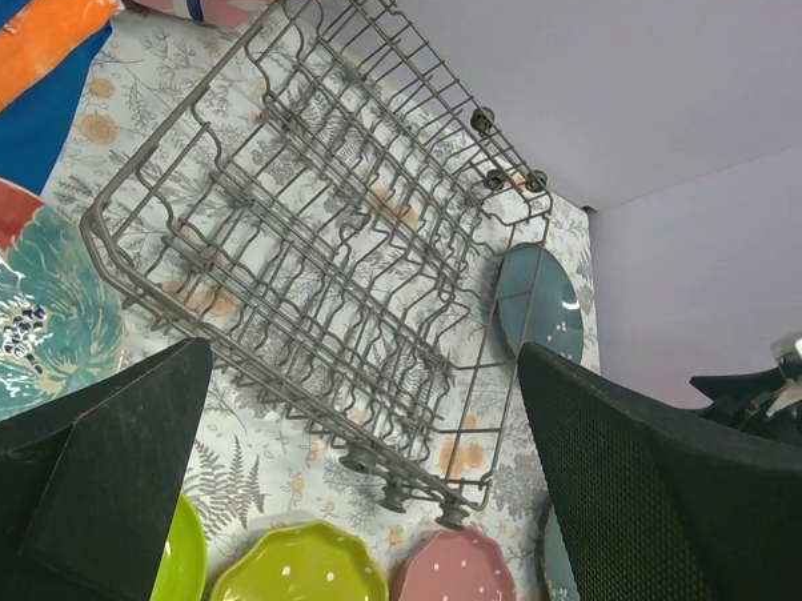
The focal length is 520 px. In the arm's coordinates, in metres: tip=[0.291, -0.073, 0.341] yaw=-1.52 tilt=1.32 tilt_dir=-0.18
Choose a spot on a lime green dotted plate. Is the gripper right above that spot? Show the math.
Lime green dotted plate: pixel (312, 561)
Going straight down, the gripper lands at: (75, 425)
Offset right in the image ≈ 0.209 m
Offset up in the image ≈ -0.104 m
Image right, in the arm's axes = (cos(yaw), sin(yaw)) = (cos(-1.52), sin(-1.52)) = (0.051, -0.999)
Image up, in the arm's axes = (-sin(yaw), cos(yaw)) = (0.999, 0.051)
Move = offset right × image right + offset up × image up = 0.209 × (0.051, -0.999) + (-0.104) × (0.999, 0.051) = (-0.093, -0.214) m
New position = tip + move = (0.291, -0.073) + (-0.093, -0.214) = (0.198, -0.287) m
Length of the move = √((-0.093)² + (-0.214)²) = 0.233 m
Lined up (within 0.02 m)? 0.233 ≥ 0.02, so no
